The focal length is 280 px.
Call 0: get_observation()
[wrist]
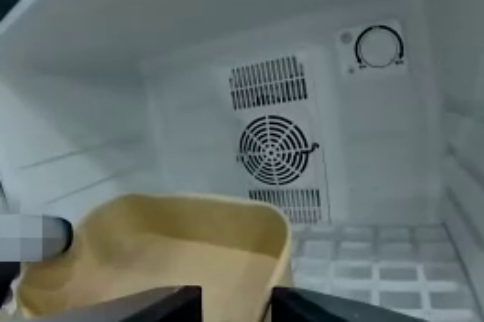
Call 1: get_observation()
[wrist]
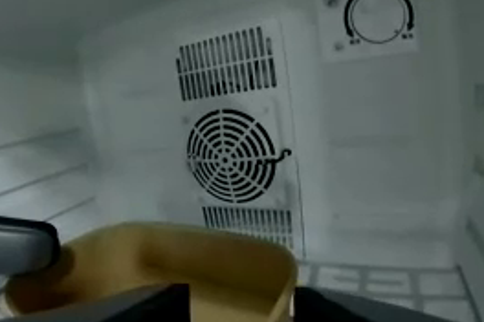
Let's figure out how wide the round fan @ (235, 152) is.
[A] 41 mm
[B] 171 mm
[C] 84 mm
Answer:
C
